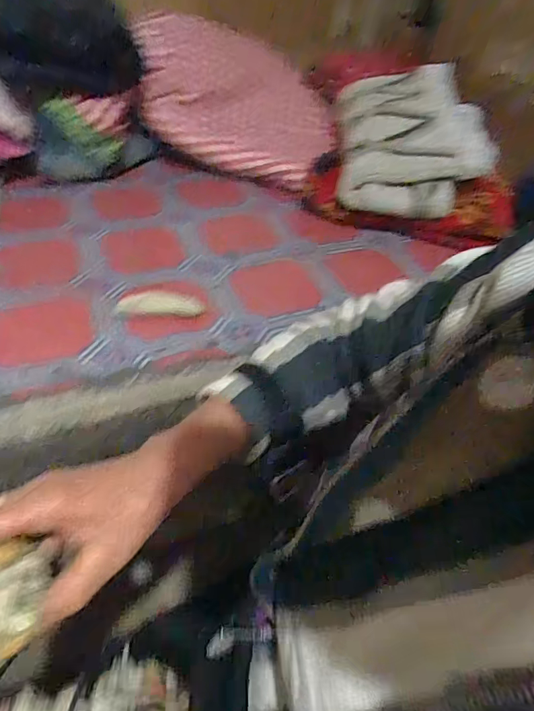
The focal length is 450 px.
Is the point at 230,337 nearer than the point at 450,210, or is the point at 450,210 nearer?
the point at 230,337

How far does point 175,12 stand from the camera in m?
0.804

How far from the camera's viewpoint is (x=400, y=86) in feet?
3.155

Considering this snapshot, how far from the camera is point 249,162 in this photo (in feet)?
3.033

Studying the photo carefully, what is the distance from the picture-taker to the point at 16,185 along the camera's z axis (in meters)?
0.825

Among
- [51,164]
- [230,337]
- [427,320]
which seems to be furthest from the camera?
[51,164]

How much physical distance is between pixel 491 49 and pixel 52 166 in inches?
35.38

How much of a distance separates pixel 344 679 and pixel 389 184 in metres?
0.727

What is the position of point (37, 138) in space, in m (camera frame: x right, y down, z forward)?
(-0.416, -0.395, 0.823)

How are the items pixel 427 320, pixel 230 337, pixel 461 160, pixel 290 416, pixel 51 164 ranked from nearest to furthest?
pixel 427 320 < pixel 290 416 < pixel 230 337 < pixel 461 160 < pixel 51 164

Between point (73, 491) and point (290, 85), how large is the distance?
1.000 m

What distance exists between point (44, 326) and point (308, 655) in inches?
20.76

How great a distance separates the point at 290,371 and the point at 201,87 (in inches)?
31.49

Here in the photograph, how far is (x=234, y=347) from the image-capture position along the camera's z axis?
584 millimetres

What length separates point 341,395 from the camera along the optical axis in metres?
0.387

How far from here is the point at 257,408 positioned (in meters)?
0.367

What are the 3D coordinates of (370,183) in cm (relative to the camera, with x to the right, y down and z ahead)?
(17.8, -29.5, 77.4)

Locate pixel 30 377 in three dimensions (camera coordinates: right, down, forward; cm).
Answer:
(-27.3, 2.5, 52.2)

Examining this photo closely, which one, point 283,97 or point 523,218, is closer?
point 523,218

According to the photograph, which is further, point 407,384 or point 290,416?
point 290,416

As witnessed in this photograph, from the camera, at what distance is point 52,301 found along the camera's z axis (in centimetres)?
63.5

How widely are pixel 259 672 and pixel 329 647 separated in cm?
17.3

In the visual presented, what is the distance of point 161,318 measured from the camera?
2.000 ft
